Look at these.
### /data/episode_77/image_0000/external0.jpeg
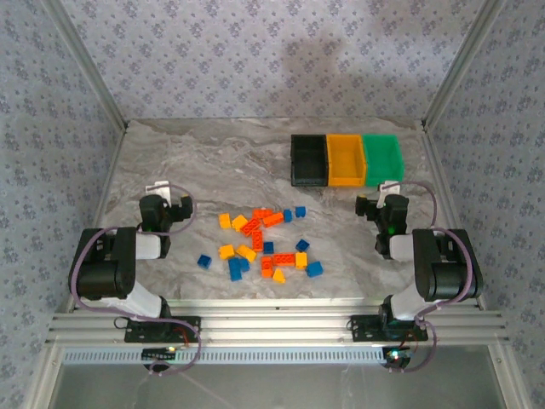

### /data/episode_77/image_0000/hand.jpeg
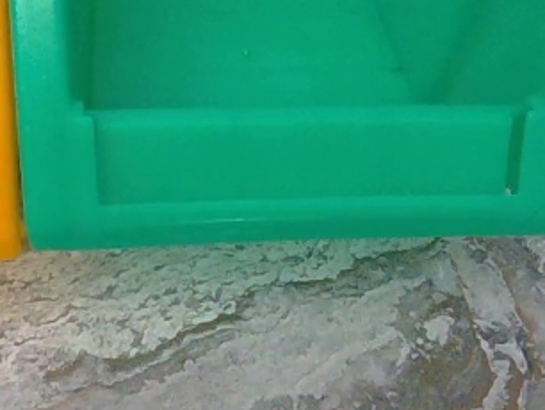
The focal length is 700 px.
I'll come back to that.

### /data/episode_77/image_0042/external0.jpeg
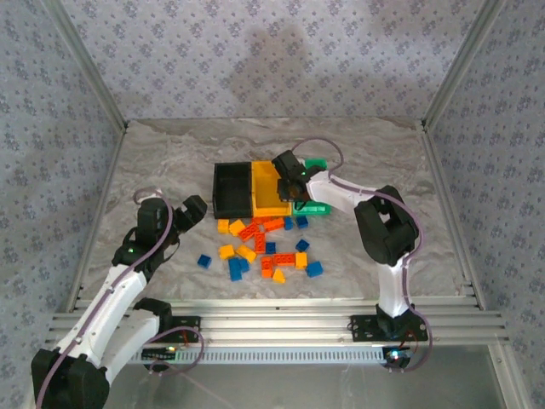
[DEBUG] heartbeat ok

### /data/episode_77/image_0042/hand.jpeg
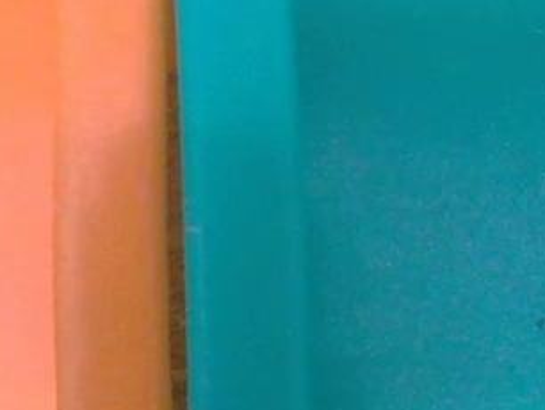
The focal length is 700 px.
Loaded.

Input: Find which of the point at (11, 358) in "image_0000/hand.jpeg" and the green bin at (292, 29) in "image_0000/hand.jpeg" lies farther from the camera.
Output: The green bin at (292, 29) in "image_0000/hand.jpeg".
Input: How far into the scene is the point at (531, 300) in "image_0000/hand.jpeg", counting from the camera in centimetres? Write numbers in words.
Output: Eighteen centimetres.
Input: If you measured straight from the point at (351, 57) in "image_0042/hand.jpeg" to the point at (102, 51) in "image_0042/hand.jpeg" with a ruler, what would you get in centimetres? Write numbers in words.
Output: Eight centimetres.
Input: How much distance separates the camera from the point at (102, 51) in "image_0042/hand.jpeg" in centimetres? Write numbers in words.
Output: Six centimetres.
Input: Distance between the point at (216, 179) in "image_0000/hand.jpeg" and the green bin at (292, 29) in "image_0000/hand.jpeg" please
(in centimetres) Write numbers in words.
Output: Eleven centimetres.
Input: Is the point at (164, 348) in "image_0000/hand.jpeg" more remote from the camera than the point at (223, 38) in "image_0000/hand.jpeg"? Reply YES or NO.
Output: NO.
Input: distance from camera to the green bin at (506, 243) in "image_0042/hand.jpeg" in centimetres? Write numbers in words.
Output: Thirteen centimetres.
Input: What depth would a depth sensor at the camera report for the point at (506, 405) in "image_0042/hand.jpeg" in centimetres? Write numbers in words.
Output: Thirteen centimetres.
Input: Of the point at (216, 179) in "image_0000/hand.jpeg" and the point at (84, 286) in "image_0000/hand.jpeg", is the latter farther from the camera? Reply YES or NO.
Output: YES.
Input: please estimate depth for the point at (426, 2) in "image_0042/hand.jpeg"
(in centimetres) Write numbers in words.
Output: Fourteen centimetres.
